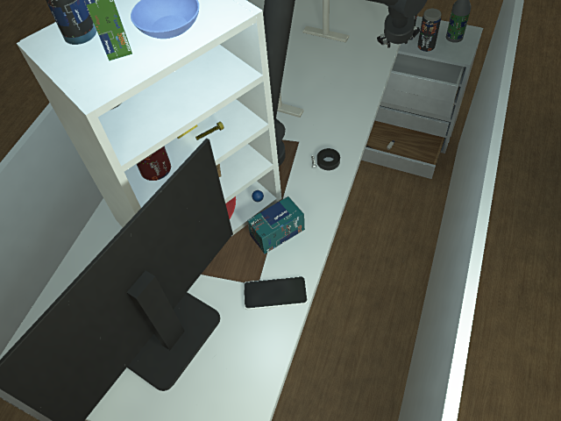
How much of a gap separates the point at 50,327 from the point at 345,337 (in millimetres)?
1315

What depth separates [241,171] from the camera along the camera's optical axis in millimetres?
1297

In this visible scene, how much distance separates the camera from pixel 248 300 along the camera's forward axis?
1258mm

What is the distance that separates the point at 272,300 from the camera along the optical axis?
1.255 meters

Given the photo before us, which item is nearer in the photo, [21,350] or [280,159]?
[21,350]

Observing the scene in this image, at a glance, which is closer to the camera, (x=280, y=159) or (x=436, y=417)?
(x=436, y=417)

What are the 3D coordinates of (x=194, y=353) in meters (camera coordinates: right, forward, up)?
(-0.196, 1.190, -0.324)

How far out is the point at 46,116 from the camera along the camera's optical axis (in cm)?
128.4

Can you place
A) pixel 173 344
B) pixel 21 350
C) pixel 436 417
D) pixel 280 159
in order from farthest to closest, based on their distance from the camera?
pixel 280 159 > pixel 173 344 > pixel 436 417 > pixel 21 350

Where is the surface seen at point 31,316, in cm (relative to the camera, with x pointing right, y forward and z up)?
(-61.5, 127.9, -26.1)

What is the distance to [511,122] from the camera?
2529 mm

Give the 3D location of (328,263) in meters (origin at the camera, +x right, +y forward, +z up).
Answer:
(0.194, 2.151, -0.216)

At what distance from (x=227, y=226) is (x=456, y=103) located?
1364mm

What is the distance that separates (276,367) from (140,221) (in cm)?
47.2

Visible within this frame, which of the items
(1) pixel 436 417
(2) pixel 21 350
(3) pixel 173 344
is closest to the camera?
(2) pixel 21 350

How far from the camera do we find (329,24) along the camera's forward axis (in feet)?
5.880

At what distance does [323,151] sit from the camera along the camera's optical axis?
1502 mm

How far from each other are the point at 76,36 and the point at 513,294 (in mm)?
1774

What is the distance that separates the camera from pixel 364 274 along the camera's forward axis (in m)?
2.111

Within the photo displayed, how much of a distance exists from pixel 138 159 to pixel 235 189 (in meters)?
0.333

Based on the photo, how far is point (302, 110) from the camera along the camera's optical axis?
5.294ft

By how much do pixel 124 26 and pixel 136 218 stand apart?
1.181ft

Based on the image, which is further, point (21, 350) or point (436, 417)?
point (436, 417)
